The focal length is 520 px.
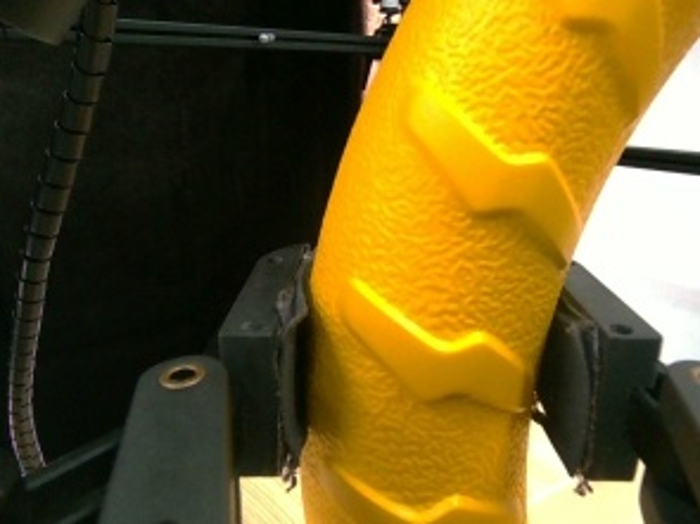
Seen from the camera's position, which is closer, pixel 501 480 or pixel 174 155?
pixel 501 480

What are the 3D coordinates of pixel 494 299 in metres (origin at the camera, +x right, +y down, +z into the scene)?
(0.020, 0.005, 0.071)

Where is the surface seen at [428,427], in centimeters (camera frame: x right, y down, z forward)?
(1.1, 2.4, 7.4)

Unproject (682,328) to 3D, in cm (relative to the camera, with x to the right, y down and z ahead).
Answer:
(98.1, 19.6, 147.5)

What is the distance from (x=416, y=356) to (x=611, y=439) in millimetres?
32

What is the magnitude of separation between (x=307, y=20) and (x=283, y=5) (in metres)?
0.068

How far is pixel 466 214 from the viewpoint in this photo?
0.067 m

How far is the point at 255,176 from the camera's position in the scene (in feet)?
3.930

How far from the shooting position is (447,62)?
6.5 cm

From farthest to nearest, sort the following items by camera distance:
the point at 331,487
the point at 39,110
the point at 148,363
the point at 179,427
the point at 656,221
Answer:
the point at 656,221
the point at 148,363
the point at 39,110
the point at 331,487
the point at 179,427

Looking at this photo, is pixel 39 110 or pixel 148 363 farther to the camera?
pixel 148 363

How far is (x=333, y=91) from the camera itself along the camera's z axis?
4.218 ft

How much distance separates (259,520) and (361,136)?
38.3 cm

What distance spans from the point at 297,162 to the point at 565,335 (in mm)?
1233

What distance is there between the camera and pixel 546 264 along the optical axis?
0.236 ft

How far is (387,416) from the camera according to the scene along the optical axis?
0.247 feet

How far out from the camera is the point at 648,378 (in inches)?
2.79

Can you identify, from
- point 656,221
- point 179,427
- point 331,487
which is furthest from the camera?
point 656,221

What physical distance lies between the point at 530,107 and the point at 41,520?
77 mm

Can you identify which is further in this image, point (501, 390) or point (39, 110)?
point (39, 110)

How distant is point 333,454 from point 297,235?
126.1cm

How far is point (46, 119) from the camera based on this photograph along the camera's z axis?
0.921 m

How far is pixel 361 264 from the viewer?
2.91 inches
